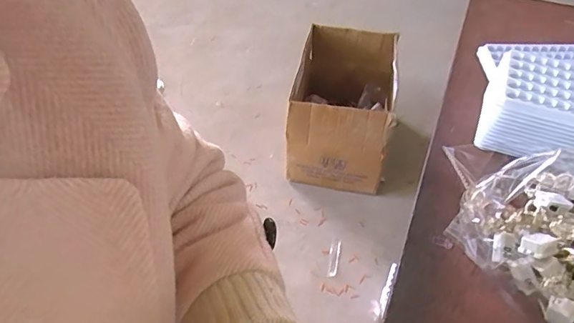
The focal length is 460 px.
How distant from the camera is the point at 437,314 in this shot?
1.250ft

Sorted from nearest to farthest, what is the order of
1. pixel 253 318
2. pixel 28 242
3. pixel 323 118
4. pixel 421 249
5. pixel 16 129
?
1. pixel 28 242
2. pixel 16 129
3. pixel 253 318
4. pixel 421 249
5. pixel 323 118

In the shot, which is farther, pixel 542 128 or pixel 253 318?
pixel 542 128

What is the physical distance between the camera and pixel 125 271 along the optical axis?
235 mm

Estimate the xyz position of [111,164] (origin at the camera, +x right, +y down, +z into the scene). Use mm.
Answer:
(-91, 2, 236)

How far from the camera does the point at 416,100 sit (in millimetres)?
1924

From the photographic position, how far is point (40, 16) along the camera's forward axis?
21.5 cm

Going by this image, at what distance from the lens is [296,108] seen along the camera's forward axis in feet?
3.850

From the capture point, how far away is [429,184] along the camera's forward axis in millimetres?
470

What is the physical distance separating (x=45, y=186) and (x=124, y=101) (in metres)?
0.057

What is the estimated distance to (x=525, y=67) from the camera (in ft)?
1.586

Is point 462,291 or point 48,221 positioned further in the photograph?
point 462,291

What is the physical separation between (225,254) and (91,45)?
15.5cm

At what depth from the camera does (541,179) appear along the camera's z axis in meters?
0.442

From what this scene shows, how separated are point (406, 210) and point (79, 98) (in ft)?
3.841

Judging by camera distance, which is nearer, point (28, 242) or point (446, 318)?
point (28, 242)

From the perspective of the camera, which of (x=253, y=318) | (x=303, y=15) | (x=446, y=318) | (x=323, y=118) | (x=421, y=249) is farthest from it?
(x=303, y=15)

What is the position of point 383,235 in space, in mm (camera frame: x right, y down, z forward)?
(266, 203, 1253)

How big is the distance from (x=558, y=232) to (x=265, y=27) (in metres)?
1.752

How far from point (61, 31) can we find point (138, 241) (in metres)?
0.111

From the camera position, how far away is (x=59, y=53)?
21.9 centimetres

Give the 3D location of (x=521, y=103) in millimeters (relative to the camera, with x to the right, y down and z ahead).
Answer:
(231, -57, 449)

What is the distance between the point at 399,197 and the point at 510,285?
0.964 meters
